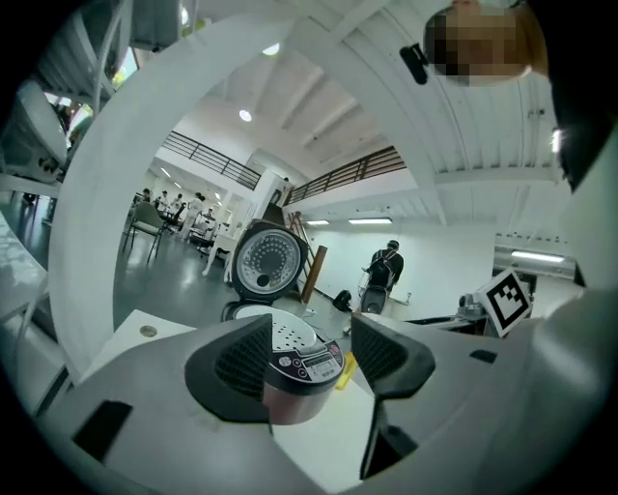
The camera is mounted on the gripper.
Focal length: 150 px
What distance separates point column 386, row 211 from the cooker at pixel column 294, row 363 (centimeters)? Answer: 360.8cm.
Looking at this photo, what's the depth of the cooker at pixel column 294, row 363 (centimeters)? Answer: 21.4cm.
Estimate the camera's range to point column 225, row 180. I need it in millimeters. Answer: 4688mm.
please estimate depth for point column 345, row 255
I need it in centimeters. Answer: 408.3cm.
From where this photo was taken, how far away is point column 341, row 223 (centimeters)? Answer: 462.8cm.
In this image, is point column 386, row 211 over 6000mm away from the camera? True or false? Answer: False.
